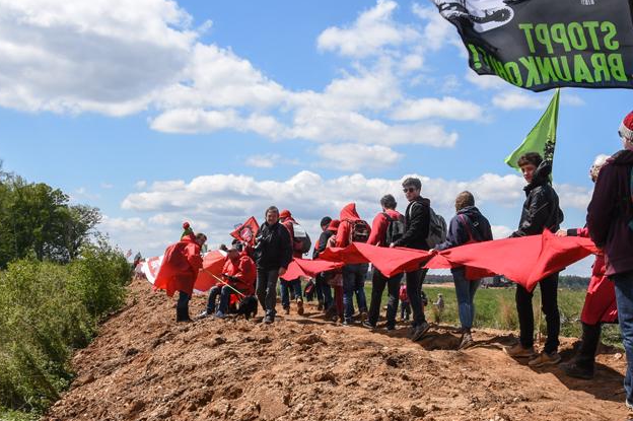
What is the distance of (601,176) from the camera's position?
550 centimetres

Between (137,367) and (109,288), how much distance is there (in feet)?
37.6

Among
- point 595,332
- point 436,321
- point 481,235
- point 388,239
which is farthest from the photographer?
point 436,321

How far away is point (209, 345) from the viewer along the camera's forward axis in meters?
9.16

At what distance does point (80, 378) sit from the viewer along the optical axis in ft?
37.7

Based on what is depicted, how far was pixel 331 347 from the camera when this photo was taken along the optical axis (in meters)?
7.73

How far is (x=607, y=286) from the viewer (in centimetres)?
668

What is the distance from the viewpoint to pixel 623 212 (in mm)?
5419

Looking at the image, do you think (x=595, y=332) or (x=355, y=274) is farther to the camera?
(x=355, y=274)

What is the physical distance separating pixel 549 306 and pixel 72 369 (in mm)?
8220

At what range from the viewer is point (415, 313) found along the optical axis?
9.79 m

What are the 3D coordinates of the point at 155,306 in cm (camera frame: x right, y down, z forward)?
(-363, 217, 1745)

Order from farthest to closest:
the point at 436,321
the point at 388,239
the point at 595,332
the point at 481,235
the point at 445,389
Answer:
the point at 436,321, the point at 388,239, the point at 481,235, the point at 595,332, the point at 445,389

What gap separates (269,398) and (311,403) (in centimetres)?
57

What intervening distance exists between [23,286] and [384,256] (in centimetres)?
1416

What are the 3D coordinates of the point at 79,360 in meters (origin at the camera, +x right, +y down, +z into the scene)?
(-4.29, 2.72, 13.97)

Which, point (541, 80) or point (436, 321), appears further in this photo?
point (436, 321)

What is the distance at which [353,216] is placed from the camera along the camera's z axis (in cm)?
1231

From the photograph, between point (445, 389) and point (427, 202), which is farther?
point (427, 202)

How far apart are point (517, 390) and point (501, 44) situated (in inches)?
116

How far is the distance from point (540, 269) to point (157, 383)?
4178mm

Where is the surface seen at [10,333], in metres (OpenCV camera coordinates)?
(-5.41, 2.17, 13.60)

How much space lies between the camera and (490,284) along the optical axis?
32.2 feet
